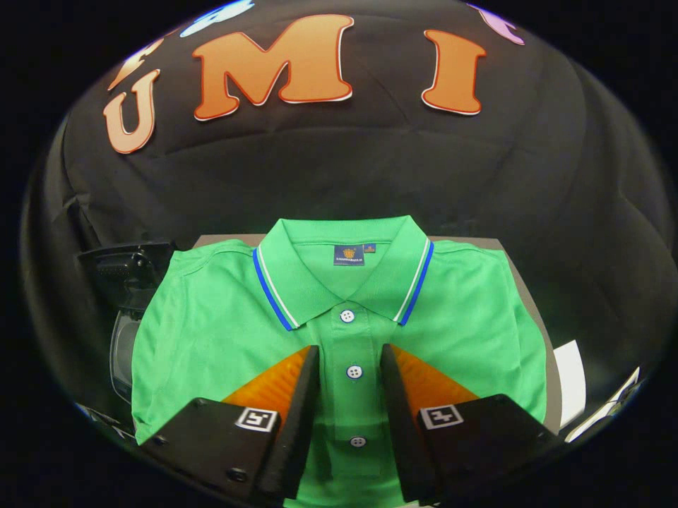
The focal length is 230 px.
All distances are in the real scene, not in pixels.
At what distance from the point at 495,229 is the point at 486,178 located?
0.253m

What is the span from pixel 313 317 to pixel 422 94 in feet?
1.895

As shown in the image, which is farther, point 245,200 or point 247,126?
point 245,200

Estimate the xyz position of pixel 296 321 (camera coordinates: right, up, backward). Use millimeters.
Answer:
(-33, -59, -167)

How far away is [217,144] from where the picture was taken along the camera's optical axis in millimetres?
469

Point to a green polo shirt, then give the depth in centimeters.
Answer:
(210, 332), 16.0 centimeters

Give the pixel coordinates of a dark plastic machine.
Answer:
(126,272)

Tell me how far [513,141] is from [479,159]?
0.496 feet

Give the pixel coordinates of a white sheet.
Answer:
[571,380]

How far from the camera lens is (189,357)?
0.139 m

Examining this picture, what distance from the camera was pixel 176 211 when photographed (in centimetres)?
61.9

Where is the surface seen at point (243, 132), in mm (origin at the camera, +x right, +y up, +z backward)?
(-245, 348, -455)

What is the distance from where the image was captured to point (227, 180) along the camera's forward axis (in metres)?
0.560

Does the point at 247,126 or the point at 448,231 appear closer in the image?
the point at 247,126

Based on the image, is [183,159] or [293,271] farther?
[183,159]

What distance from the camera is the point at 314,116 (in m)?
0.439

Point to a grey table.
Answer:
(532, 310)

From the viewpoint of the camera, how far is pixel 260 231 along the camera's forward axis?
0.707 meters

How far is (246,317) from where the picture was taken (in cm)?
17.3

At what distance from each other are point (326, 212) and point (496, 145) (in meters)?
0.567

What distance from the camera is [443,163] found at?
1.730 ft
